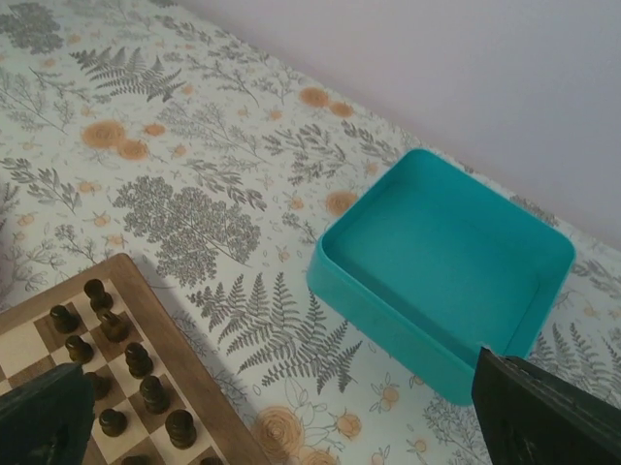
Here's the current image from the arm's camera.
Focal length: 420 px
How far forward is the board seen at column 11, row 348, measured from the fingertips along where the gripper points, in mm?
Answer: 161 mm from the fingertips.
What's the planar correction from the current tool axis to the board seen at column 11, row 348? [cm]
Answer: The gripper should go 20.6 cm left and 13.2 cm down.
